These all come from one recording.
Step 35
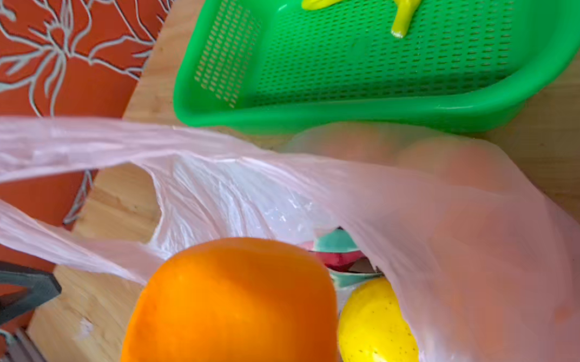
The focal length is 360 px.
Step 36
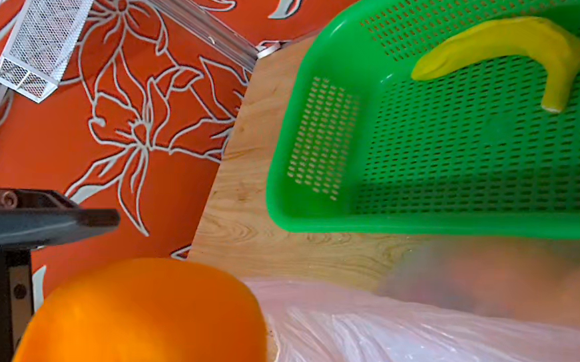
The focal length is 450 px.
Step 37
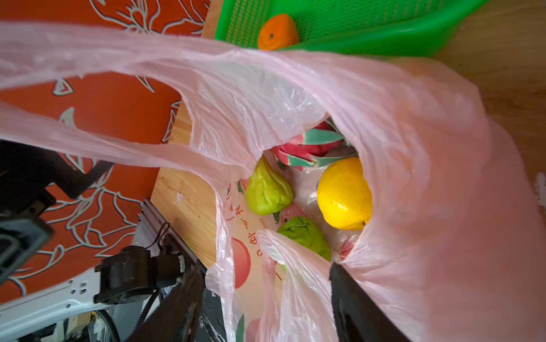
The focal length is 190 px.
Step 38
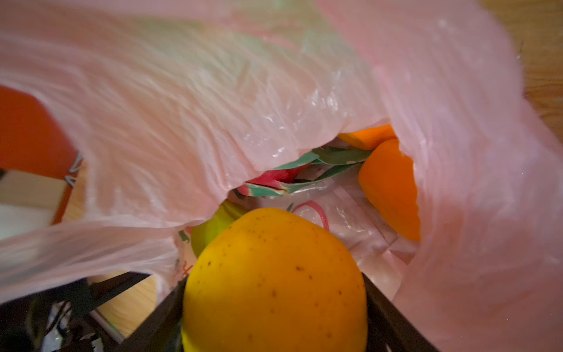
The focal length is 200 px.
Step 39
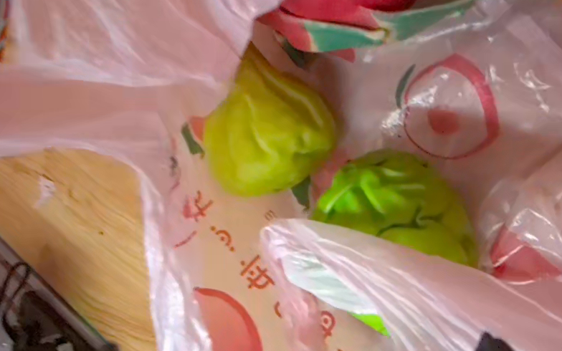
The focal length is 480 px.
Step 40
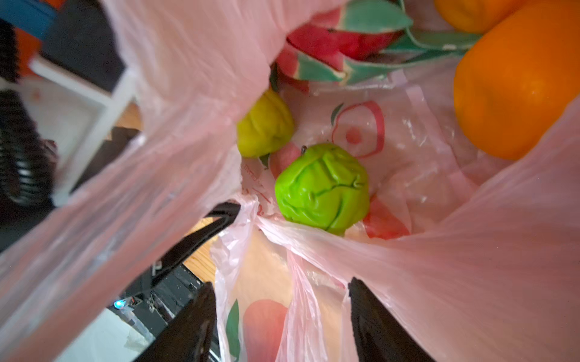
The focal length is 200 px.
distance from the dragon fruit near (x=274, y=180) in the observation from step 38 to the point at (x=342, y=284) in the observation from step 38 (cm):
12
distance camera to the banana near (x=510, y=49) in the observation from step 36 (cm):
50
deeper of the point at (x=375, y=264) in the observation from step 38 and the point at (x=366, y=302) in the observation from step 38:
point at (x=375, y=264) in the observation from step 38
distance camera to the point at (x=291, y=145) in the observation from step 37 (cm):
24
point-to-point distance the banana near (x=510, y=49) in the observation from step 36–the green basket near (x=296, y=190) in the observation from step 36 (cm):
23
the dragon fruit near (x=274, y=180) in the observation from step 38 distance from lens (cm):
19
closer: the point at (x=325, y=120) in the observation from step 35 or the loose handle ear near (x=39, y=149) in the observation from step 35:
loose handle ear near (x=39, y=149) in the observation from step 35
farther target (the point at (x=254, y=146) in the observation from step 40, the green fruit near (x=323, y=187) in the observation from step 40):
point at (x=254, y=146) in the observation from step 40
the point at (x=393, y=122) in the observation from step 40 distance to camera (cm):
17
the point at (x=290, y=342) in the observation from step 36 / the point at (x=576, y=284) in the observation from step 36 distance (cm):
17
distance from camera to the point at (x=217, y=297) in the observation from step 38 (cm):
7
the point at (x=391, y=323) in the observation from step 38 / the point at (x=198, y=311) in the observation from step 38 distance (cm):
7
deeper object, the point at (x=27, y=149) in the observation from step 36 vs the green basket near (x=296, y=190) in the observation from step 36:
point at (x=27, y=149) in the observation from step 36
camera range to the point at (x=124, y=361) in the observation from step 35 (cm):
8
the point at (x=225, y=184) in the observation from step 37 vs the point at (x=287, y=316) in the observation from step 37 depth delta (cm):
7
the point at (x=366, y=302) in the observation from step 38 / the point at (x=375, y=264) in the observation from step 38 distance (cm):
13
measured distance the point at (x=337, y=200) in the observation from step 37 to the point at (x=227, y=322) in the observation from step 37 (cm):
16
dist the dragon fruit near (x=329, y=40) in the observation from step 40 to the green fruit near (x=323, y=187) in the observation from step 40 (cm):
9
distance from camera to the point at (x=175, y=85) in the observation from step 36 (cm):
85
